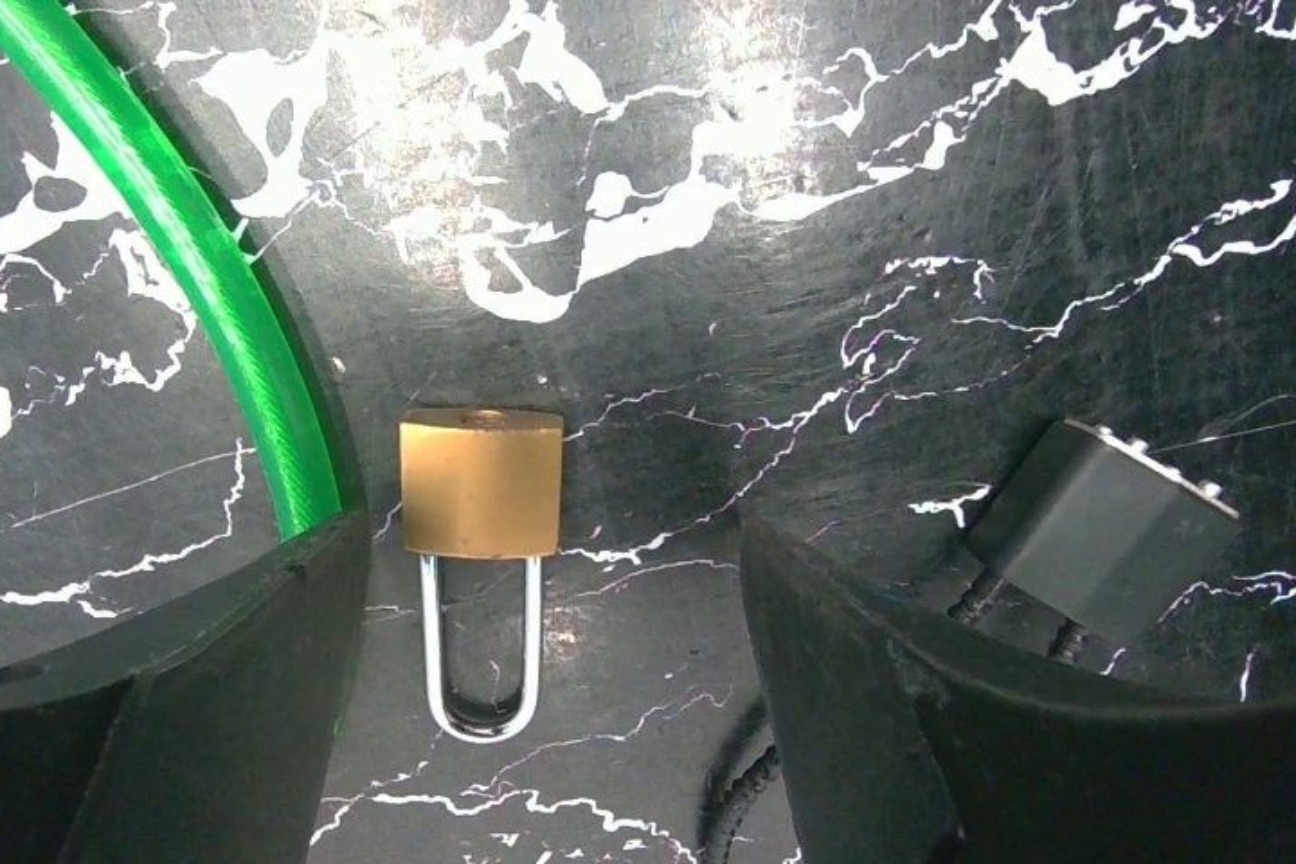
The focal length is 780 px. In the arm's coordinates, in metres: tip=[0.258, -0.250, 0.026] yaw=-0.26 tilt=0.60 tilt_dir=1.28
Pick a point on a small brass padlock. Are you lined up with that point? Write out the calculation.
Small brass padlock: at (479, 454)
Going straight down, the gripper lands at: (551, 531)
Error right in the picture ≈ -0.013 m
Error up in the picture ≈ 0.017 m
Picture right, in the arm's axes = (cos(yaw), sin(yaw)) = (cos(-0.26), sin(-0.26)) = (0.966, -0.257)
Picture up, in the arm's axes = (-sin(yaw), cos(yaw)) = (0.257, 0.966)
Move = error right × picture right + error up × picture up = -0.013 × (0.966, -0.257) + 0.017 × (0.257, 0.966) = (-0.008, 0.020) m
Goal = tip + move = (0.258, -0.250) + (-0.008, 0.020) = (0.250, -0.230) m
Distance to move = √((-0.008)² + 0.020²) = 0.022 m
Lined up (within 0.02 m)? 0.022 ≥ 0.02, so no
